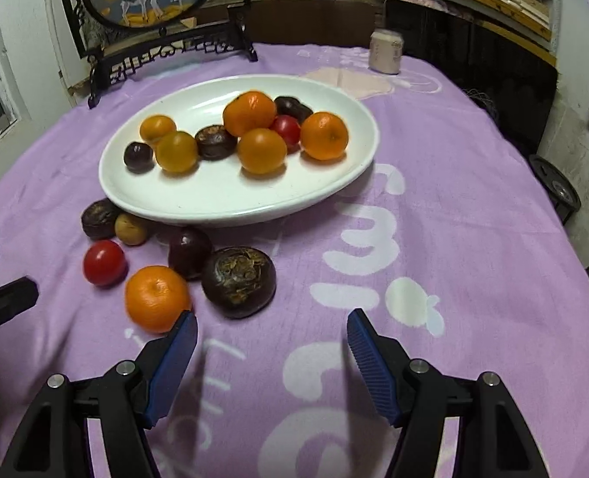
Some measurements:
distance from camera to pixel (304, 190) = 0.195 meters
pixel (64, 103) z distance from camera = 0.891 meters
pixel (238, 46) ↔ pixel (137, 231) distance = 0.557 meters
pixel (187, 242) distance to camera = 0.144 meters
